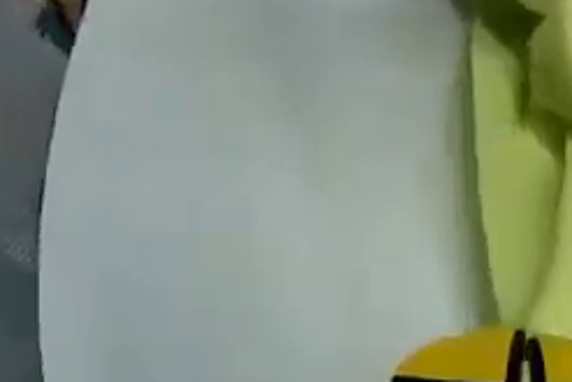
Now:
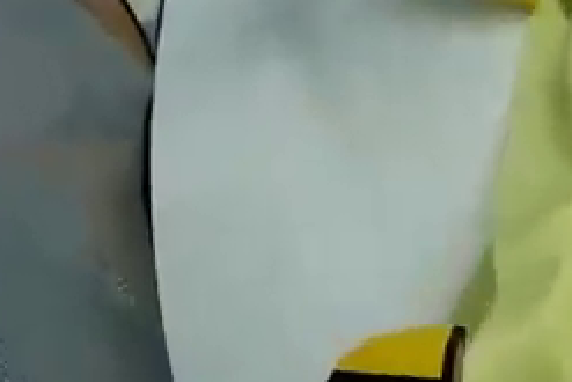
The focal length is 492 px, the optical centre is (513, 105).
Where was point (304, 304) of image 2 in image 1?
[140, 339]
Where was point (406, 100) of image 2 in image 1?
[266, 135]
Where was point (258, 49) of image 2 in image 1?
[156, 52]
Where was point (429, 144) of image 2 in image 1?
[273, 191]
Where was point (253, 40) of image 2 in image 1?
[155, 40]
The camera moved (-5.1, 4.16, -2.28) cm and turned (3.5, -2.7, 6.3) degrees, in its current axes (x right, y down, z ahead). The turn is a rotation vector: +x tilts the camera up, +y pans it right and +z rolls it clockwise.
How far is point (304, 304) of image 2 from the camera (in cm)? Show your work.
In image 1: (140, 339)
Lens distortion: too large to triangulate
Estimated depth ~ 15.4 cm
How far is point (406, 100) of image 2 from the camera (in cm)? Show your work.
In image 1: (266, 135)
Lens distortion: too large to triangulate
Estimated depth ~ 23.6 cm
